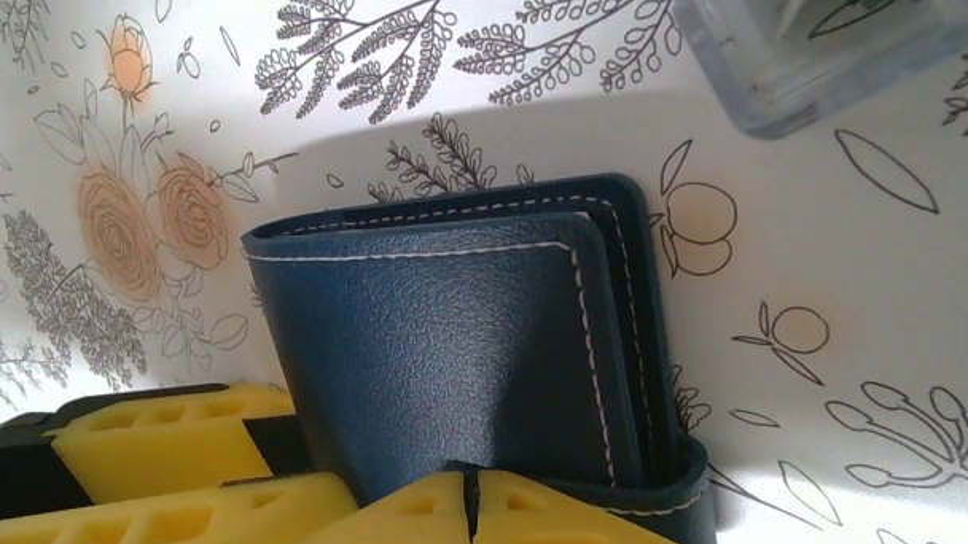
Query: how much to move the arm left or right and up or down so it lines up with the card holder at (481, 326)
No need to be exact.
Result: right: 0 centimetres; up: 3 centimetres
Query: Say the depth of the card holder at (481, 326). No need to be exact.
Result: 9 centimetres
